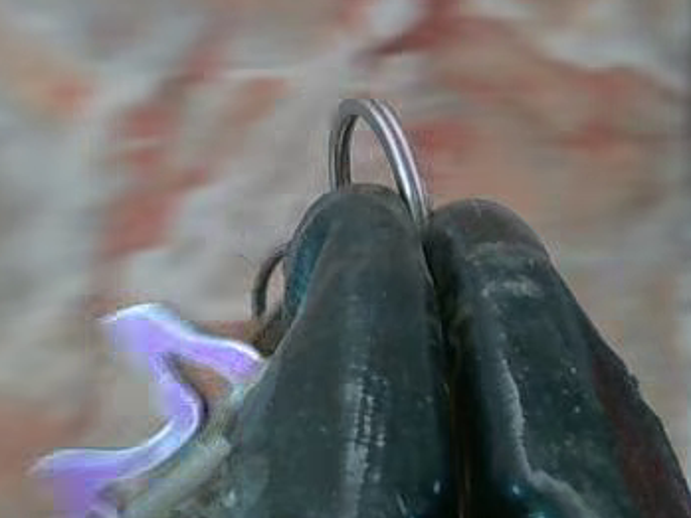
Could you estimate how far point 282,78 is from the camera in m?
0.362

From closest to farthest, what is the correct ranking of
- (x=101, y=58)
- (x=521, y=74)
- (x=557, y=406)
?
1. (x=557, y=406)
2. (x=101, y=58)
3. (x=521, y=74)

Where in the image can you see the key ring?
(381, 157)

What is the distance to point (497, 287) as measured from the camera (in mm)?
71

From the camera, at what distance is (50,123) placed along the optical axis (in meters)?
0.341

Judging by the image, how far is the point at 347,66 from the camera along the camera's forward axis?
1.212 ft

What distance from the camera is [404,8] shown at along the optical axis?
36.5 centimetres

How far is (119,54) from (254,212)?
0.098 metres

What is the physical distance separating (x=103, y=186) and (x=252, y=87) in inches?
3.17

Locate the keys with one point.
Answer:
(163, 433)

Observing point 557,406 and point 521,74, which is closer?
point 557,406

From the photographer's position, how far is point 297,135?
0.377 m

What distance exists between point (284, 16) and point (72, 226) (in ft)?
0.444

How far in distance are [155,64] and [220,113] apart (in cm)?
3.6

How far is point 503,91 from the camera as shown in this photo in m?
0.404

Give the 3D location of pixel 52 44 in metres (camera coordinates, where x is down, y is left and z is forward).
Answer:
(-0.089, 0.121, 0.326)

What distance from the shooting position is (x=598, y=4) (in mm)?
397

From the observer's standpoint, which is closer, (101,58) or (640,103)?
(101,58)

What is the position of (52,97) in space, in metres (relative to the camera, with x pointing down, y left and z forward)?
(-0.069, 0.124, 0.337)
